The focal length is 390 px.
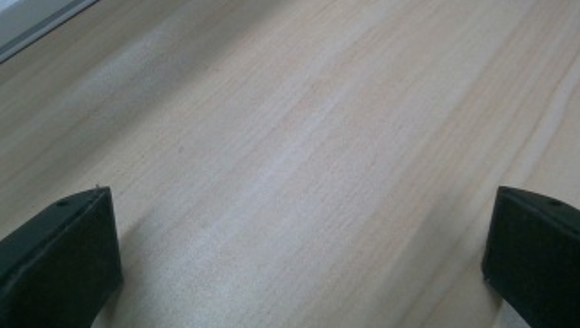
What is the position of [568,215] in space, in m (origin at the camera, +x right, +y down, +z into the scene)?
(0.052, 0.010, 0.075)

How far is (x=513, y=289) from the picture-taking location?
83 millimetres

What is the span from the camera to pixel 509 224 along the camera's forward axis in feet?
0.272

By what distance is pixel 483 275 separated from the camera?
100mm

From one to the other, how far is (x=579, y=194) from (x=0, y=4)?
0.181 m

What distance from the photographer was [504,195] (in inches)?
3.31

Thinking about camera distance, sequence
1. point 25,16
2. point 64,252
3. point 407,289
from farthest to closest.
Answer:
point 25,16 > point 407,289 > point 64,252

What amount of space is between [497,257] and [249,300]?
5.7cm

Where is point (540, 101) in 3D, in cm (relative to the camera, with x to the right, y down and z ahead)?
(8.0, -2.0, 12.9)

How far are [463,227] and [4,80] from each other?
146 millimetres

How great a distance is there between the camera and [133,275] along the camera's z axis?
0.092 m

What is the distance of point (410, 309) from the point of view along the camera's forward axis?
0.309 feet

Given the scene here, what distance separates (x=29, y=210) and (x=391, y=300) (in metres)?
0.098

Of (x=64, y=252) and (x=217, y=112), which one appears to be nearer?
(x=64, y=252)

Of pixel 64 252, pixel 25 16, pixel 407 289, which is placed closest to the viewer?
pixel 64 252

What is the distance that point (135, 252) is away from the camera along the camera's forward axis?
9.5cm

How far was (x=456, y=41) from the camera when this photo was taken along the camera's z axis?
14.0 cm

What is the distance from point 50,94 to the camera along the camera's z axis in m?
0.116

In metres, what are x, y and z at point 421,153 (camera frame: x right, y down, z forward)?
(0.038, -0.003, 0.116)

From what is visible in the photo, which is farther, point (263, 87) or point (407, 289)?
point (263, 87)

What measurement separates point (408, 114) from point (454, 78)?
2.3 cm

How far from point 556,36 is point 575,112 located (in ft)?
0.111
